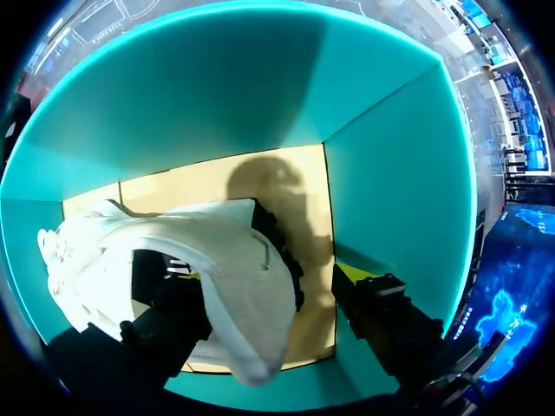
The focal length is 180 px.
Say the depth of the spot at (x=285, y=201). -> 163 mm
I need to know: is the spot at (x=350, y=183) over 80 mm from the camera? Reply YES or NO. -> YES
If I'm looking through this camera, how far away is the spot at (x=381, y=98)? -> 76 mm
